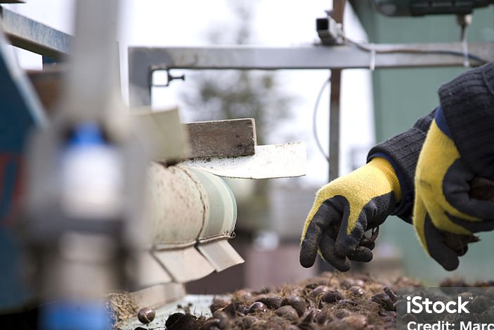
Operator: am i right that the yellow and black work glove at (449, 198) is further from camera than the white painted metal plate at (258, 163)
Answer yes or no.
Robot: no
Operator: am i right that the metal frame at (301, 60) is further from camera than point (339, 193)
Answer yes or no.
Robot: yes
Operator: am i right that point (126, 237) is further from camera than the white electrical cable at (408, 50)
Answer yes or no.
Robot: no
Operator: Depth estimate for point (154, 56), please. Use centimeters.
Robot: The depth is 166.1 cm.
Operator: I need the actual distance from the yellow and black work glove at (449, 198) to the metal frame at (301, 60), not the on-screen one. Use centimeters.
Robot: My estimate is 74.0 cm.
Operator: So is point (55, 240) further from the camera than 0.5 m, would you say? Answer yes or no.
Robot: yes
